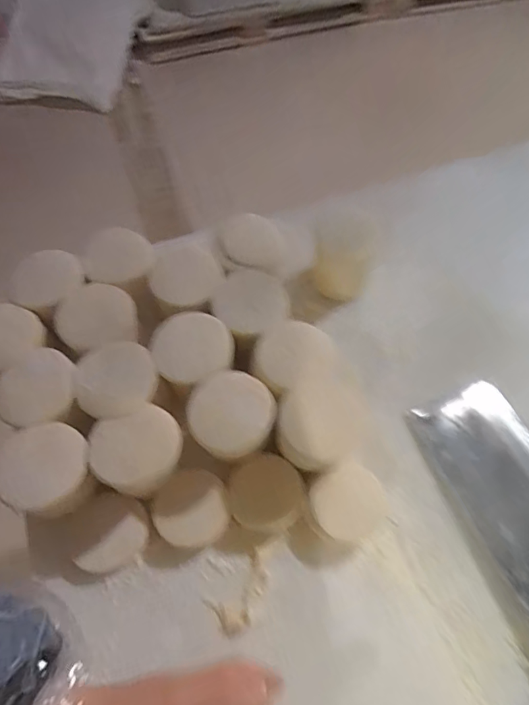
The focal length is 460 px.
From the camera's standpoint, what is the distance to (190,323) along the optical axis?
16.10 inches

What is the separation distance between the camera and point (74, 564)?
0.390 meters

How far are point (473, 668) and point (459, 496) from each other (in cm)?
13.7

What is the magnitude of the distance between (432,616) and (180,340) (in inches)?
12.62

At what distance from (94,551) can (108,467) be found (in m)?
0.092

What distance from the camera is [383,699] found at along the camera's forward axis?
36.5 cm

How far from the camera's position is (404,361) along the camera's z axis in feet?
1.599

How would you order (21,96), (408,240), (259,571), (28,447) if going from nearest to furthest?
(28,447) < (259,571) < (408,240) < (21,96)

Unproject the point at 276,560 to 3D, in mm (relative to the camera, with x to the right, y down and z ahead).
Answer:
(10, 180, 397)

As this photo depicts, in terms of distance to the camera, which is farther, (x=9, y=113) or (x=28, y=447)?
(x=9, y=113)

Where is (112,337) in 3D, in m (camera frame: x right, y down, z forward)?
(-0.136, -0.014, 0.410)

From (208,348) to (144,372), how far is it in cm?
5.9

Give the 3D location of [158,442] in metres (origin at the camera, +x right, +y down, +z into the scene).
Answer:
(-0.085, 0.072, 0.368)

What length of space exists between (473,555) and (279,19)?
152.1 centimetres

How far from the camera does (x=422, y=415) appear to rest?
0.466m

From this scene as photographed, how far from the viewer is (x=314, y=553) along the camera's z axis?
39.5cm

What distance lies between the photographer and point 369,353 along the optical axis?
0.489 meters

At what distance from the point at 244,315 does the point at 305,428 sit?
113 millimetres

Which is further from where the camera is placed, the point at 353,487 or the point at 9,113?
the point at 9,113

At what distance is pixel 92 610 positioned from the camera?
383 millimetres

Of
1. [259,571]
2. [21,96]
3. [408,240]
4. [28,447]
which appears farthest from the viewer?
[21,96]

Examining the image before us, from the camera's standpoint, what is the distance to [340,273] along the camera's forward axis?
0.507m
